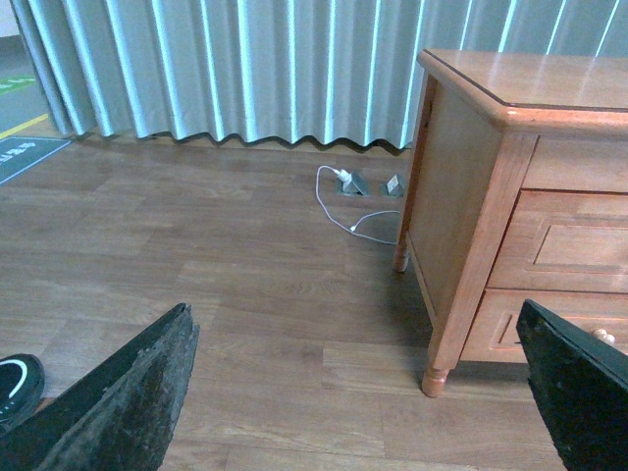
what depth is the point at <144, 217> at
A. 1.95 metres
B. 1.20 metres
B
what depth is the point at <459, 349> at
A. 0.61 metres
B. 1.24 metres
A
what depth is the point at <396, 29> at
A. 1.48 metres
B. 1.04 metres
A
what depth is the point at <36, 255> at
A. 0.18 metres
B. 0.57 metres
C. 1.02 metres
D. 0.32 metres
C
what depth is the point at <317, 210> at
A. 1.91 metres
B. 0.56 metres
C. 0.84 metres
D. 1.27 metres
D
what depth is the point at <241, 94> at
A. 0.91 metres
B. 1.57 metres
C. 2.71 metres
B
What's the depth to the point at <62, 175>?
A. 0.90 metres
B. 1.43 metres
B
